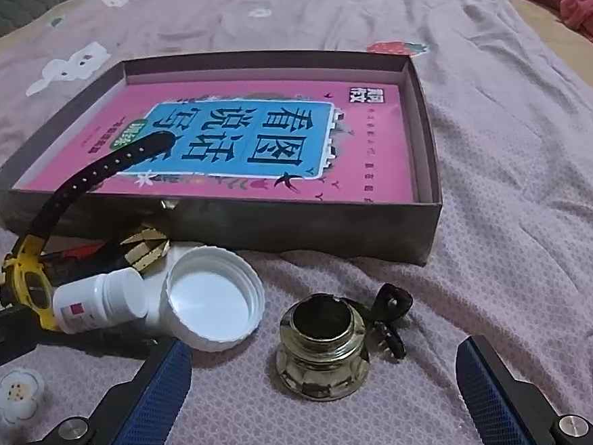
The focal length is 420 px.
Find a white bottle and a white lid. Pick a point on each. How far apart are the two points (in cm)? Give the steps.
White bottle: at (106, 299), depth: about 17.7 cm
White lid: at (212, 297), depth: about 19.5 cm
Offset across the image: about 4.9 cm
Depth offset = 19.5 - 17.7 = 1.8 cm
Total distance = sqrt(offset across the image^2 + depth offset^2) = sqrt(4.9^2 + 1.8^2) = 5.2 cm
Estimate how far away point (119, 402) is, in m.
0.080
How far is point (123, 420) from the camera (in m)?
0.074
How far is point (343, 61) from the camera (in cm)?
37.9
